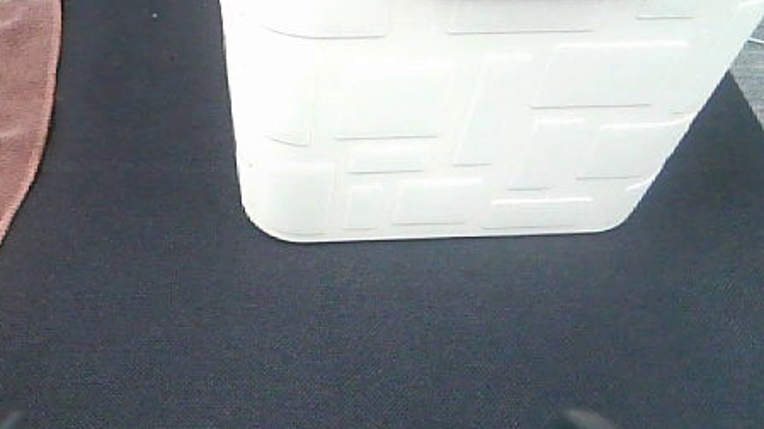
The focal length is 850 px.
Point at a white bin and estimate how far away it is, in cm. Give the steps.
Pixel: (494, 92)
Edge pixels: (227, 57), (735, 57)
Apparent size = 735 - 227 = 508 px
Actual size ≈ 21.4 cm
Distance from the camera = focal length × actual size / apparent size = 850 × 21.4 / 508 = 35.8 cm
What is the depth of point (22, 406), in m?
0.389
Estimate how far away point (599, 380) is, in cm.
41.0
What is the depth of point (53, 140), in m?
0.491
